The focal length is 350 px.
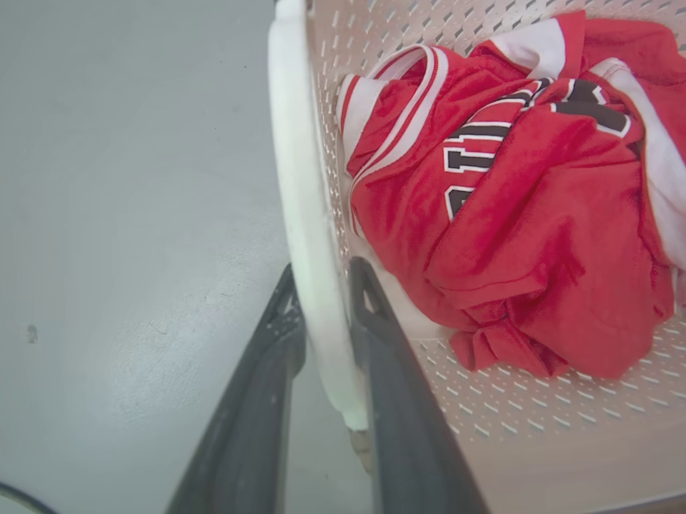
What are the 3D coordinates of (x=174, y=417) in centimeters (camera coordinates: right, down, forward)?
(-12.8, 12.2, 26.3)

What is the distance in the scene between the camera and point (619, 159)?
0.595 feet

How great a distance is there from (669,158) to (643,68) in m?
0.09

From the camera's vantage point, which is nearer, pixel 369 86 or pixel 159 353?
pixel 369 86

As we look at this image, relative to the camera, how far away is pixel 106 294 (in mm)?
258

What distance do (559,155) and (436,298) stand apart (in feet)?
0.34

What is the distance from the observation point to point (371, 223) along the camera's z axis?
212mm

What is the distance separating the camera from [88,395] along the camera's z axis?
261 millimetres

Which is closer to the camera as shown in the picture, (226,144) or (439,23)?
(439,23)

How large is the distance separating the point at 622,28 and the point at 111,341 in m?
0.41

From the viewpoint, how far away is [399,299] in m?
0.23

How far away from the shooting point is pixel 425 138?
0.21 m

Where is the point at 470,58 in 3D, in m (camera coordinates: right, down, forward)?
(0.081, -0.127, 0.218)

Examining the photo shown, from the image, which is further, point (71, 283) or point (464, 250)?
point (71, 283)

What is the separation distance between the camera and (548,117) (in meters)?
0.18

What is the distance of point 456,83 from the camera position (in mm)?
213

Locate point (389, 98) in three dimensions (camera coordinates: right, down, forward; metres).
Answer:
(0.029, -0.100, 0.216)

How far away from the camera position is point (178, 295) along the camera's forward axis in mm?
259

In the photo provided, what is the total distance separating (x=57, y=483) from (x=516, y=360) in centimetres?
34.5

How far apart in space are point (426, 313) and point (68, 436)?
28.6 cm

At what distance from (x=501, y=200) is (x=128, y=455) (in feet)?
1.04
